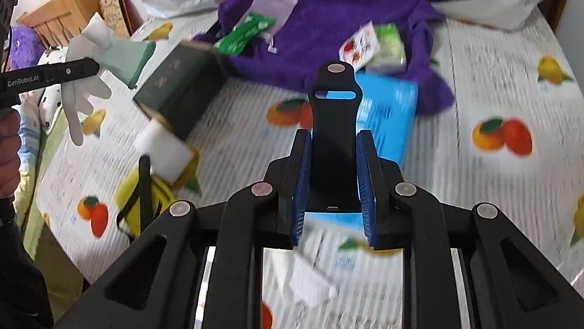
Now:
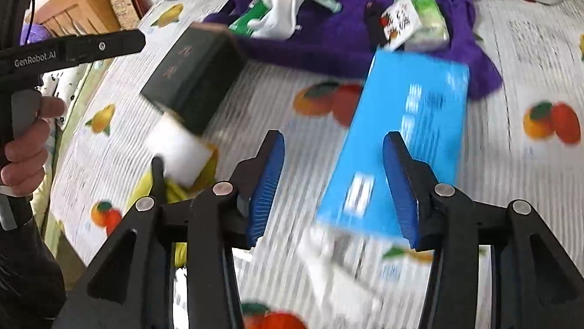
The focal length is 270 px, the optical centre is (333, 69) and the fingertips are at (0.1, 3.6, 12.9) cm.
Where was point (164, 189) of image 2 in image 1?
[149, 184]
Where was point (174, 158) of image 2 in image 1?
[160, 158]
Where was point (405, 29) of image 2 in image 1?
[366, 53]
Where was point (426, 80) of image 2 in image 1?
[377, 95]
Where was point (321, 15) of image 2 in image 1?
[295, 40]
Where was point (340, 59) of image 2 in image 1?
[309, 78]
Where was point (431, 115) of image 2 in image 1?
[378, 123]
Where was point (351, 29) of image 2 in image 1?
[321, 52]
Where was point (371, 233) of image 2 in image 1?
[331, 227]
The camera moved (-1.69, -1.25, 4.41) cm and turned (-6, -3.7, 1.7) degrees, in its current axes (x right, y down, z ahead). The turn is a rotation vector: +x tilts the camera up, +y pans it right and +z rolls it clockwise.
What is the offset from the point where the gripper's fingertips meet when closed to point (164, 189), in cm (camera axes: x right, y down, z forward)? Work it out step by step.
In image 1: (149, 184)
Lens distortion: too large to triangulate
Depth: about 21.5 cm
Right of the camera: about -17.3 cm
Down from the camera: about 12.2 cm
Offset = (right, down, depth) - fingertips = (-17.3, 12.2, 21.5) - (0.1, 3.6, 12.9) = (-17.4, 8.6, 8.6) cm
Would the fingertips close on that exact spot? no
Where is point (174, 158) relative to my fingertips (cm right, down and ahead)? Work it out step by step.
In image 1: (160, 158)
Lens distortion: too large to triangulate
Depth: about 23.4 cm
Right of the camera: about -16.5 cm
Down from the camera: about 9.2 cm
Offset = (right, down, depth) - fingertips = (-16.5, 9.2, 23.4) - (0.1, 3.6, 12.9) = (-16.6, 5.6, 10.5) cm
Would the fingertips close on that exact spot? no
